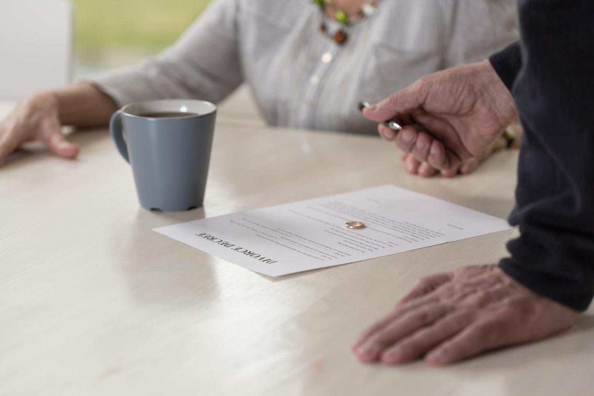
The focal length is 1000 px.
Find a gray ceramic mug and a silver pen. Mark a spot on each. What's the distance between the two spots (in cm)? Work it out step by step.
Gray ceramic mug: pixel (166, 150), depth ≈ 87.6 cm
Silver pen: pixel (387, 123), depth ≈ 97.7 cm
Offset across the image ≈ 20.5 cm
Depth offset = 97.7 − 87.6 = 10.1 cm
Total distance = √(offset across the image² + depth offset²) = √(20.5² + 10.1²) = 22.9 cm
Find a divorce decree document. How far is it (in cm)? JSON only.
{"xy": [329, 232], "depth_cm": 84.5}
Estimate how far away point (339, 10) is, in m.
1.37
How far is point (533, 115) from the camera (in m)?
0.69
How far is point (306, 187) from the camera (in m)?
0.97
